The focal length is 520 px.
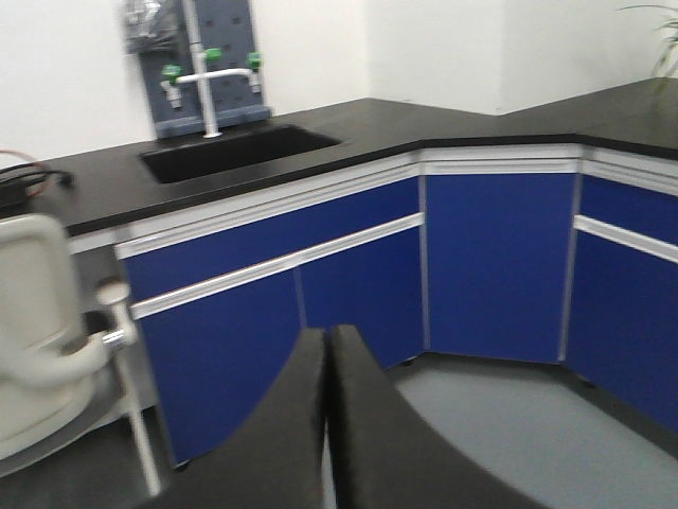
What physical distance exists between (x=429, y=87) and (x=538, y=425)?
42.16 inches

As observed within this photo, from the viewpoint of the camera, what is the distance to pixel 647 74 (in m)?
1.729

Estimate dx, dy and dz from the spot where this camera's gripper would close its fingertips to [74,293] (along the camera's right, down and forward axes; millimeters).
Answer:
(-406, 70, 727)

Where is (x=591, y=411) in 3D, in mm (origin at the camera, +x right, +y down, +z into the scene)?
(718, 490, 1420)

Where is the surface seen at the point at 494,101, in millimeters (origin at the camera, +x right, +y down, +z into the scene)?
(479, -370, 1496)

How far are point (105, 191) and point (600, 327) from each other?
1.248 metres

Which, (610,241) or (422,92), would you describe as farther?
(422,92)

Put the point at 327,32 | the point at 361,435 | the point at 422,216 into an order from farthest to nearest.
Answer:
the point at 327,32, the point at 422,216, the point at 361,435

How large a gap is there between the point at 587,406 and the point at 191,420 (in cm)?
106.0

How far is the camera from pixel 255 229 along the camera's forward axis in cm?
117.1

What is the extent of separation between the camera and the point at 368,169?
1.307m

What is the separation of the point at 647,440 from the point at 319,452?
1.563 m

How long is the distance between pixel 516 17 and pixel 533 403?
1.065 metres

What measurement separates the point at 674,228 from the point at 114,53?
146.0 cm

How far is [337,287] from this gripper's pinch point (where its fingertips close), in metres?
1.270

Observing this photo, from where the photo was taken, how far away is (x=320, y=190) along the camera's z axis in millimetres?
1266

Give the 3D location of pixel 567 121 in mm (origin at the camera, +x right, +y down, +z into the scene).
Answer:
(611, -278, 1331)

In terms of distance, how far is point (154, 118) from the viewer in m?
1.568

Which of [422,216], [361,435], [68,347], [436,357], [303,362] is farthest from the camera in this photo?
[436,357]

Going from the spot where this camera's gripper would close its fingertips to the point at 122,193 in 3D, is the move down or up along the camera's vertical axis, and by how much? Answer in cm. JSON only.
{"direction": "up", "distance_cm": 11.1}

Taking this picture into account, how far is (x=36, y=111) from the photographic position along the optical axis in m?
1.422

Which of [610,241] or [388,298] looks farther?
[388,298]

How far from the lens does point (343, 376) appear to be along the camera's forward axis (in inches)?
3.67

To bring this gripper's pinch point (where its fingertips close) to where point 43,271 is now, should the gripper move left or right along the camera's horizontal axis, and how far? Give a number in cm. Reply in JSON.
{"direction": "left", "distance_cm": 43.0}

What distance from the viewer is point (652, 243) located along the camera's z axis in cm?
115.6

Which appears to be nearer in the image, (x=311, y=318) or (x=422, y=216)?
(x=311, y=318)

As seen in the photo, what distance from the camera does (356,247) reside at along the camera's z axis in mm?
1372
